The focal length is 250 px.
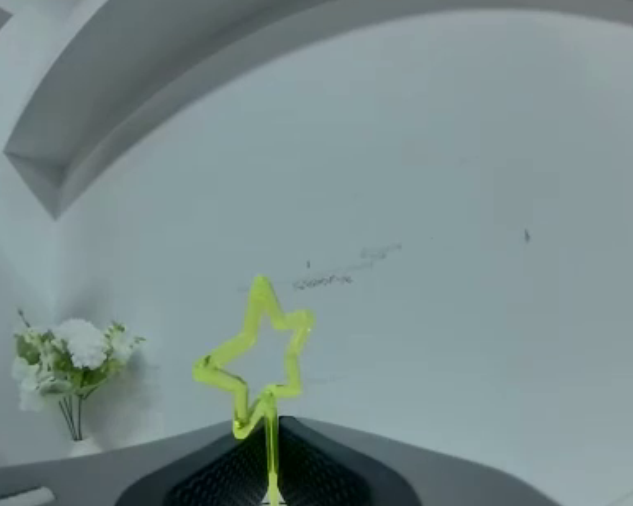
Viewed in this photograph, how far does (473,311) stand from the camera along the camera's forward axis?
178 mm

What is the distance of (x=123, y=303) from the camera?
275mm

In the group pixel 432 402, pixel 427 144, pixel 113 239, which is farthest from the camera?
pixel 113 239

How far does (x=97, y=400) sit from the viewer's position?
25.8 cm

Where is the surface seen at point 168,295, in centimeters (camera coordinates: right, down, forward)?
(-17.3, 4.6, 25.4)

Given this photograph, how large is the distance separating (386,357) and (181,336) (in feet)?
0.70

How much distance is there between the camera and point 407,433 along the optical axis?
167mm

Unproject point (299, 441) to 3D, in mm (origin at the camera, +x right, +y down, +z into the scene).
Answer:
(-4, 70, 77)

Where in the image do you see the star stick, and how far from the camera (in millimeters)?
[274,451], 81 millimeters

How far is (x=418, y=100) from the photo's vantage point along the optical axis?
0.742 feet

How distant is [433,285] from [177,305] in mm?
258

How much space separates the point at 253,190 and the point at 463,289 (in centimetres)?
21.1

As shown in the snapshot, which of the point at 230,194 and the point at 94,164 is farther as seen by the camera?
the point at 94,164

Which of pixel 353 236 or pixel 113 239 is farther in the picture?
pixel 113 239

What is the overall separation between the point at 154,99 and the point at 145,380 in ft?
1.49

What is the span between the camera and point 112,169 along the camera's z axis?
0.35 m

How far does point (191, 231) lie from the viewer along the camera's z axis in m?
0.26

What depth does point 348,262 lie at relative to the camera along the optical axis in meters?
0.21
